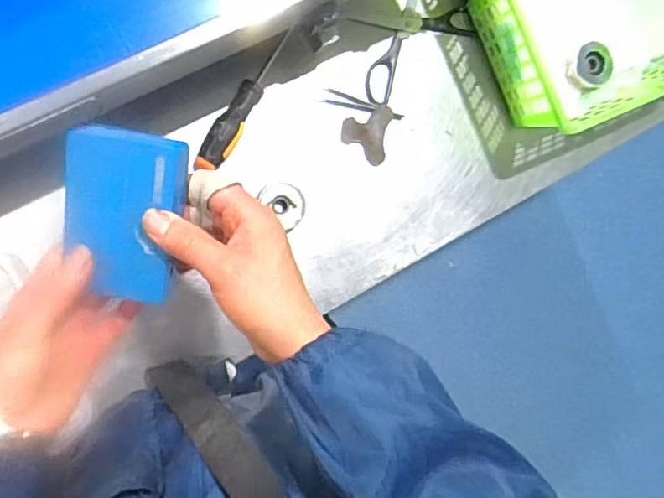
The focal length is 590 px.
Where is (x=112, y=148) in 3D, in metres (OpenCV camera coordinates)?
(-0.133, -0.061, 0.343)

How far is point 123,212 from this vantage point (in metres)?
0.35

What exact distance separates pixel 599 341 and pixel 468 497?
3.746 feet

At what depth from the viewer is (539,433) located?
146.6 centimetres

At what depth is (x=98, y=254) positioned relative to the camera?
0.36 meters

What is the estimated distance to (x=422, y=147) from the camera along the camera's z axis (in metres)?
0.61

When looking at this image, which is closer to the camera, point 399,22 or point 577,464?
point 399,22

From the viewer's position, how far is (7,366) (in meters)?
0.34

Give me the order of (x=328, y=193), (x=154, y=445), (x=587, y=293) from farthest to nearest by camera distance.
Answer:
(x=587, y=293) > (x=328, y=193) > (x=154, y=445)

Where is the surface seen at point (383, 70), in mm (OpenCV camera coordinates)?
(54, -188, 610)

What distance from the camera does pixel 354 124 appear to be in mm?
604

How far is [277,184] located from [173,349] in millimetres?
190

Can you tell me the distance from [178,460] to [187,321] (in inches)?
6.93

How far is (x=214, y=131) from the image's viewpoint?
0.55 m

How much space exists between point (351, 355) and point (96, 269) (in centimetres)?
16.7

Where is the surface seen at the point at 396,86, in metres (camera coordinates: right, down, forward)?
(0.067, -0.170, 0.611)

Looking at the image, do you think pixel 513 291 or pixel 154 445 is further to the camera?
pixel 513 291

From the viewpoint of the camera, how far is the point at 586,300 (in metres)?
1.39

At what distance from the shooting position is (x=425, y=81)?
62.0 centimetres

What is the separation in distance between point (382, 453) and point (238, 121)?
34.7 cm

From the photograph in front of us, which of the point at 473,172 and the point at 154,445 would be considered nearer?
the point at 154,445

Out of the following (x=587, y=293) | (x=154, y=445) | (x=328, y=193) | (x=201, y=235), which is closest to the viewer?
(x=201, y=235)

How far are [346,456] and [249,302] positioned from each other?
0.10 metres
